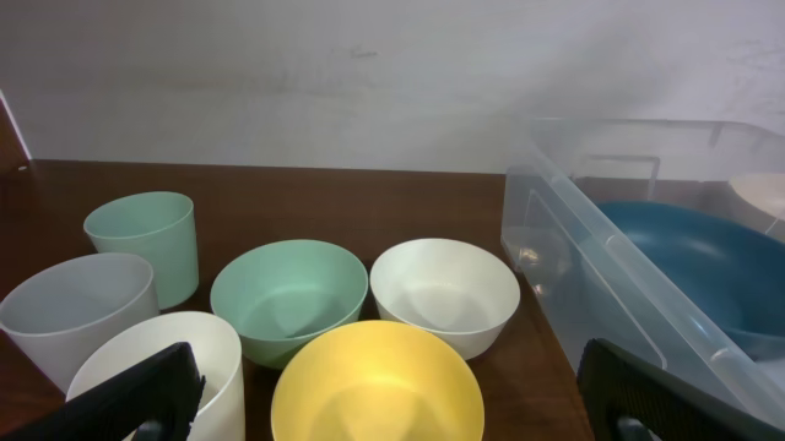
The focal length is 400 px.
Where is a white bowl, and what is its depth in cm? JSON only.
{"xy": [445, 288], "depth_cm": 37.9}
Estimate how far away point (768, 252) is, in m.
0.363
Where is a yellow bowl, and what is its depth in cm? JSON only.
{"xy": [377, 385], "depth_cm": 28.3}
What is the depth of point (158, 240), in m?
0.307
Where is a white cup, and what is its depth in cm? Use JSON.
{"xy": [86, 299], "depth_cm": 27.5}
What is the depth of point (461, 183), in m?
0.601
